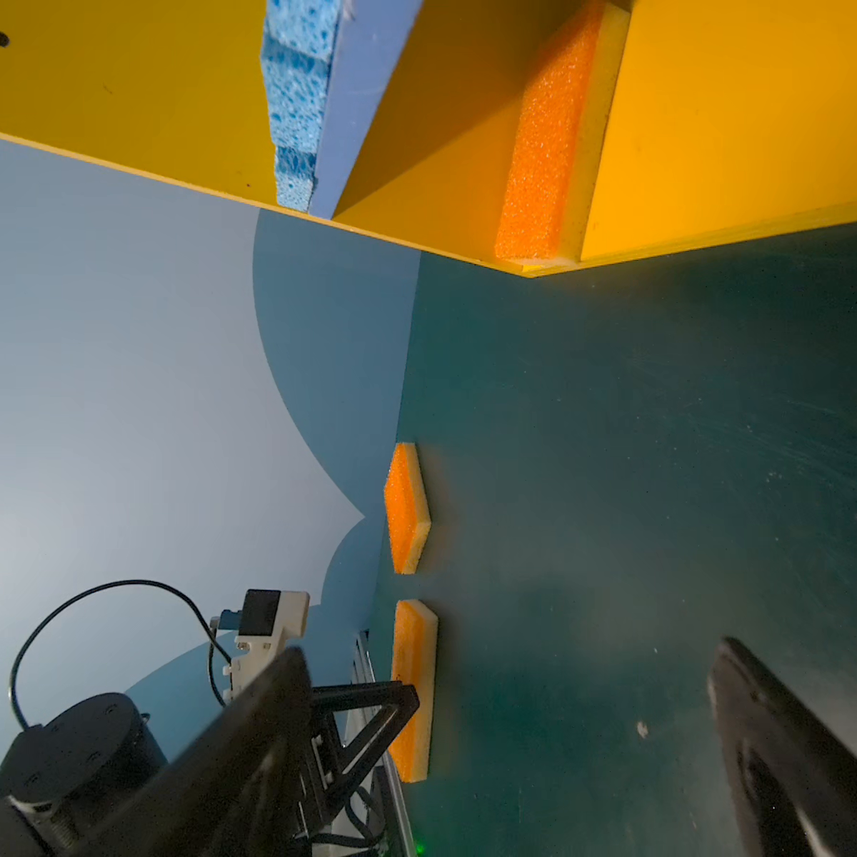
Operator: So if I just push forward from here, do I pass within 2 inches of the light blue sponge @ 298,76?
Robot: No.
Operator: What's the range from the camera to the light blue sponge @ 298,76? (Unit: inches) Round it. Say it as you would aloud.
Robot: Five inches.
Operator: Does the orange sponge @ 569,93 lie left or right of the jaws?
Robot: Right.
